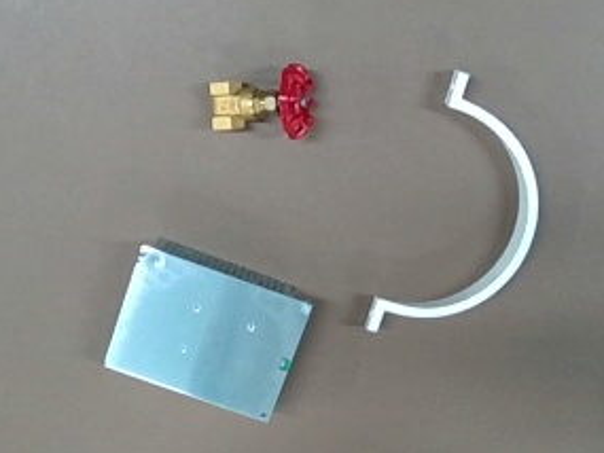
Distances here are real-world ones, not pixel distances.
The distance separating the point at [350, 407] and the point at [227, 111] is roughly 9.8 inches.
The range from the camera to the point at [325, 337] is 25.0 inches.
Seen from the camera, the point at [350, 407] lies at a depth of 25.4 inches.
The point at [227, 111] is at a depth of 22.8 inches.
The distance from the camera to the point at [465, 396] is 25.3 inches.
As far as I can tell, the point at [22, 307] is 24.9 inches from the camera.
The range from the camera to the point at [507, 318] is 24.8 inches.
